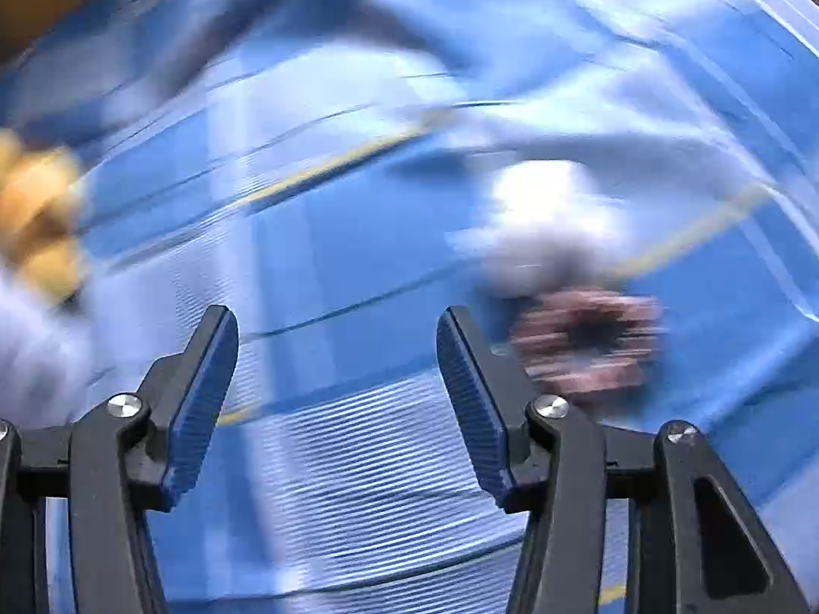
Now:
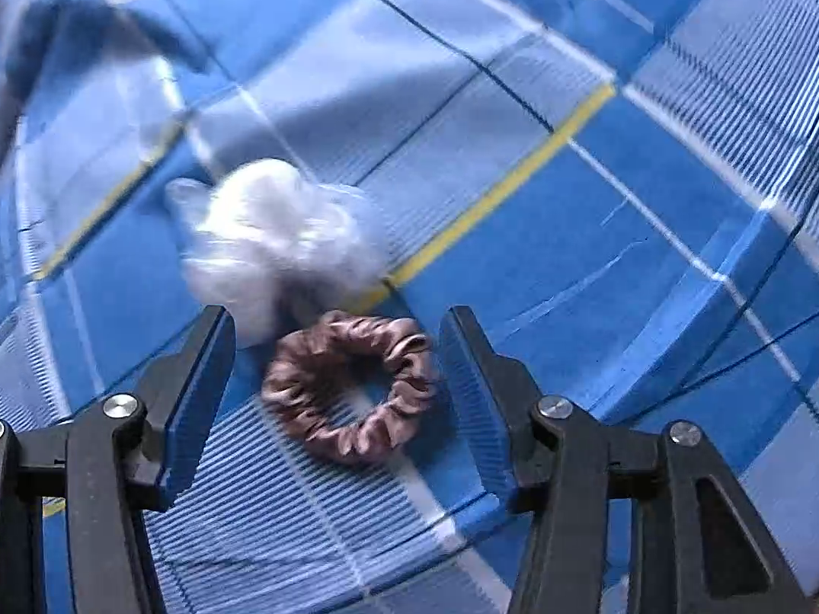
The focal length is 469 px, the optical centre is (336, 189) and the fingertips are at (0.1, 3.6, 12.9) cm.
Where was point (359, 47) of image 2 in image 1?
[599, 104]
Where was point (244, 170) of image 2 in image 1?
[528, 165]
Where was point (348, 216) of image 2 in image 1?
[605, 217]
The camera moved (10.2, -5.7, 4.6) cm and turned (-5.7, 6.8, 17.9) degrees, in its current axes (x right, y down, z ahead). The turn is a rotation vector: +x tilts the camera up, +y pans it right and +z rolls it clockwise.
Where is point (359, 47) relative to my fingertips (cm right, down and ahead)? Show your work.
Match in image 1: (599, 104)
Lens distortion: too large to triangulate
Depth ~ 24.1 cm
Right of the camera ~ 1.2 cm
Down from the camera ~ -7.6 cm
Offset = (right, down, depth) - fingertips = (1.2, -7.6, 24.1) - (0.1, 3.6, 12.9) = (1.1, -11.2, 11.2) cm
Between the fingers? no
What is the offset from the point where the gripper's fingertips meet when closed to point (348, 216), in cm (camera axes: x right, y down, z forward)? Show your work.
Match in image 1: (605, 217)
Lens distortion: too large to triangulate
Depth ~ 18.2 cm
Right of the camera = (x - centre x) * depth / focal length = (348 - 336) * 18.2 / 469 = 0.5 cm
Down from the camera = (y - centre y) * depth / focal length = (216 - 189) * 18.2 / 469 = 1.0 cm
Offset = (right, down, depth) - fingertips = (0.5, 1.0, 18.2) - (0.1, 3.6, 12.9) = (0.4, -2.6, 5.3) cm
Between the fingers? no
